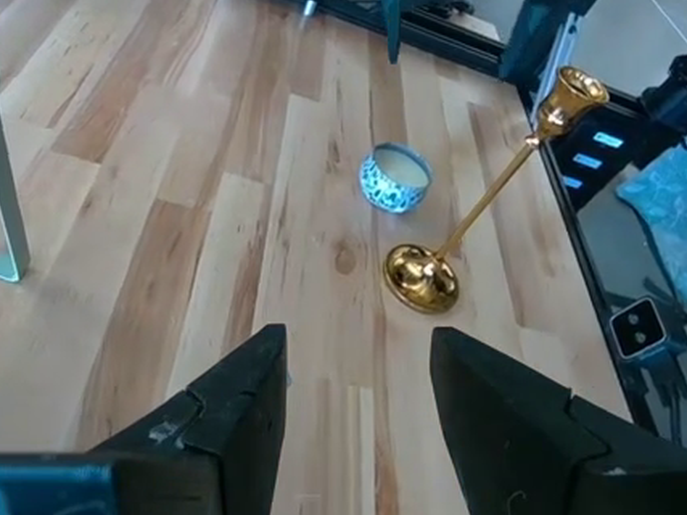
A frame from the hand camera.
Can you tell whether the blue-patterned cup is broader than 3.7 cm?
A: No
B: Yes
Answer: B
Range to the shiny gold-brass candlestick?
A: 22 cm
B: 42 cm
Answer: B
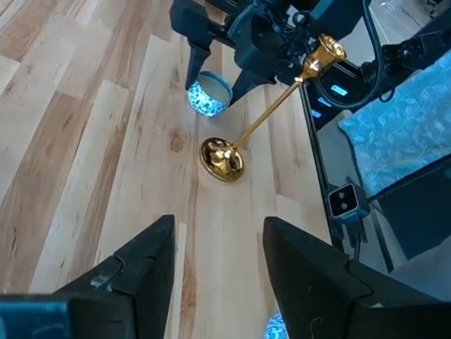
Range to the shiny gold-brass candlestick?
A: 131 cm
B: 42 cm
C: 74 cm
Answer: B
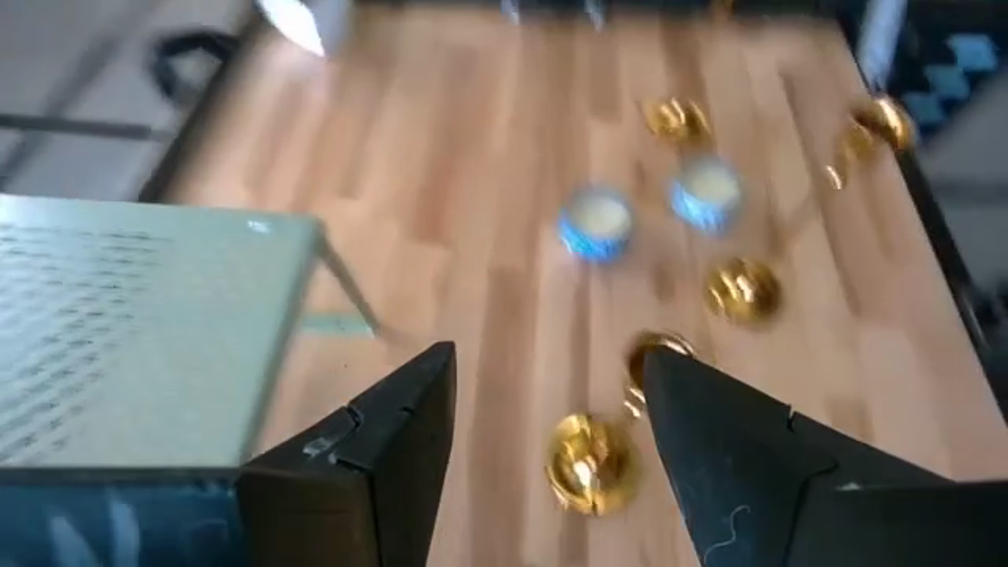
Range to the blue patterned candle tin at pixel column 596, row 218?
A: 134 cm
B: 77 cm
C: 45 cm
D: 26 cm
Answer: C
